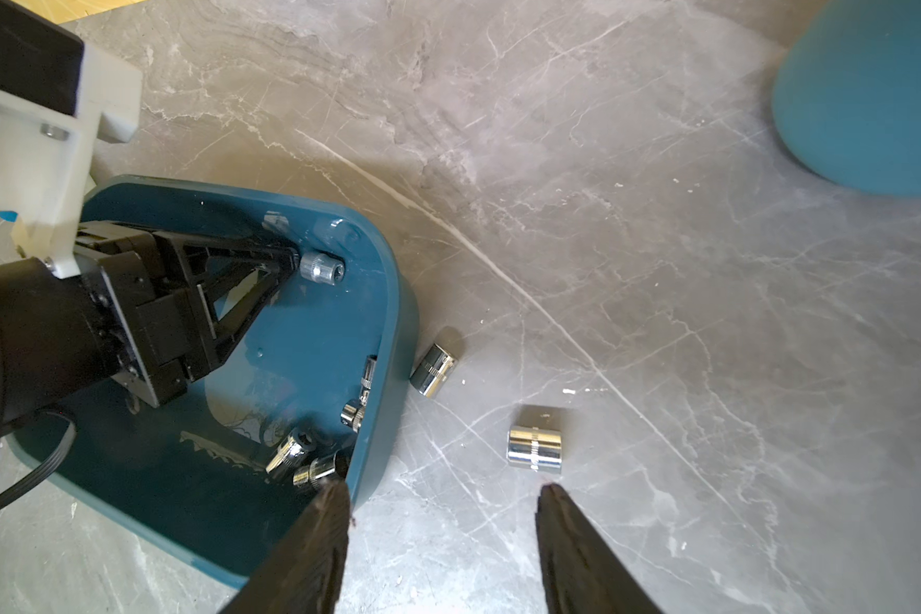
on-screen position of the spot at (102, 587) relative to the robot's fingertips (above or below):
below
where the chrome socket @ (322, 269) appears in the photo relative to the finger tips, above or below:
above
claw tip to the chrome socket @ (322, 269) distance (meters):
0.166
